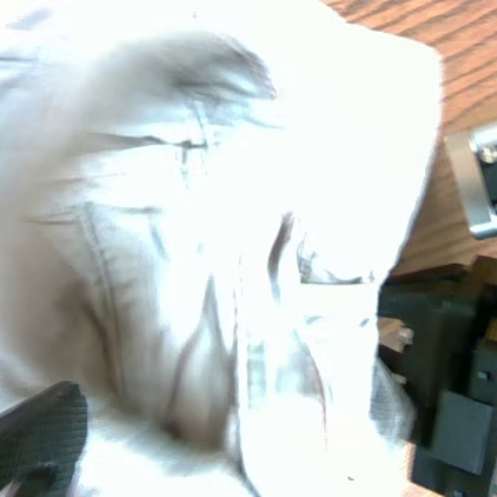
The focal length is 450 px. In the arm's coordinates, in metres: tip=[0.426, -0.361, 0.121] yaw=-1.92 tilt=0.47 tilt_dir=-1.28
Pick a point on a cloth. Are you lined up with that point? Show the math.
Cloth: pixel (144, 163)
Where the gripper would land: (195, 281)
Error right in the picture ≈ -0.020 m
Error up in the picture ≈ 0.051 m
Picture right, in the arm's axes = (cos(yaw), sin(yaw)) = (cos(-1.92), sin(-1.92)) = (-0.342, -0.940)
Picture up, in the arm's axes = (-sin(yaw), cos(yaw)) = (0.940, -0.342)
Move = error right × picture right + error up × picture up = -0.020 × (-0.342, -0.940) + 0.051 × (0.940, -0.342) = (0.055, 0.001) m
Target = tip + move = (0.426, -0.361) + (0.055, 0.001) = (0.481, -0.360) m
Distance to move = √(0.055² + 0.001²) = 0.055 m
Lined up (within 0.02 m)? 0.055 ≥ 0.02, so no
